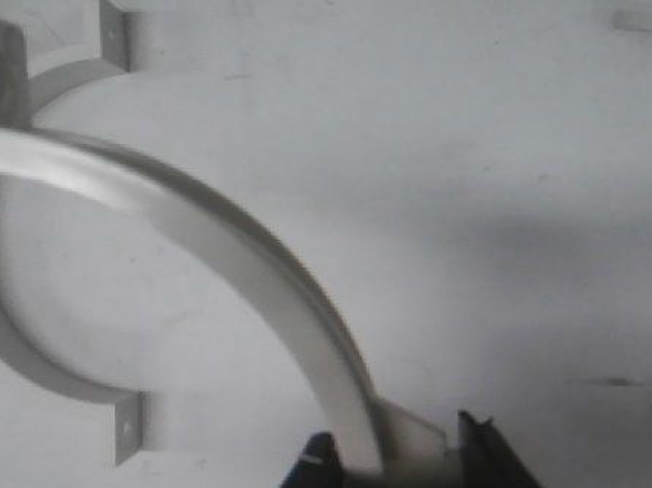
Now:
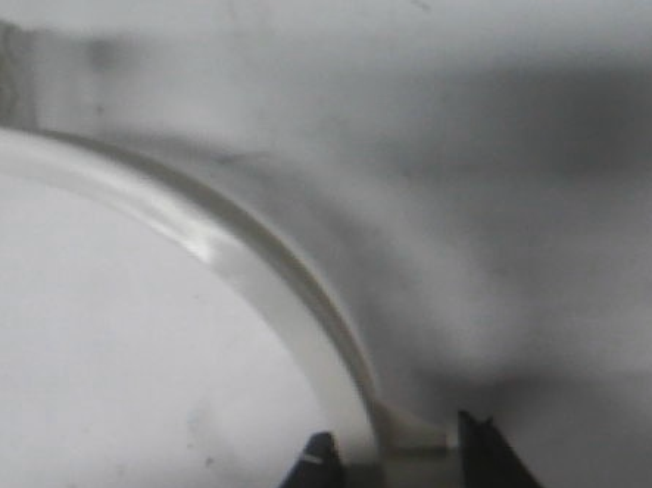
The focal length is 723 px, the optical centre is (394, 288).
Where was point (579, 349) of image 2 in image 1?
[405, 186]
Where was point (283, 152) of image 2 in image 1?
[252, 82]
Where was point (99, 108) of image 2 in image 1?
[159, 58]
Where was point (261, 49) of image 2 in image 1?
[242, 30]
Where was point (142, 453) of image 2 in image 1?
[172, 244]
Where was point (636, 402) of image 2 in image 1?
[435, 215]
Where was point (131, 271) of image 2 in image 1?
[171, 144]
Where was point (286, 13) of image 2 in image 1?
[255, 13]
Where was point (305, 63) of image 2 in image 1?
[264, 38]
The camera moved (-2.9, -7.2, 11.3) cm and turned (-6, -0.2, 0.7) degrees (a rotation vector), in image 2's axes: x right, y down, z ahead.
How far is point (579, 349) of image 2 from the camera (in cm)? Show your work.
In image 1: (405, 186)
Lens distortion: small
Without the rotation = (405, 186) rotated by (6, 0.2, -0.7) degrees = (406, 107)
Shift in y = 107 − 349 = -242 px
Pixels from centre = 107 − 288 = -181 px
Depth = (focal length × move down − pixels from centre × move ahead) ÷ shift = (723 × (-7.2) − (-181) × 11.3) ÷ (-242) = (-5205.6 − (-2045.3)) ÷ (-242) = -3160.3 ÷ (-242) = 13.1 cm
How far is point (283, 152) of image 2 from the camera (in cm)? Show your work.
In image 1: (252, 82)
Lens distortion: small
Without the rotation = (252, 82) rotated by (6, 0.2, -0.7) degrees = (246, -1)
Shift in y = -1 − 152 = -153 px
Pixels from centre = -1 − 288 = -289 px
Depth = (focal length × move down − pixels from centre × move ahead) ÷ shift = (723 × (-7.2) − (-289) × 11.3) ÷ (-153) = (-5205.6 − (-3265.7)) ÷ (-153) = -1939.9 ÷ (-153) = 12.7 cm
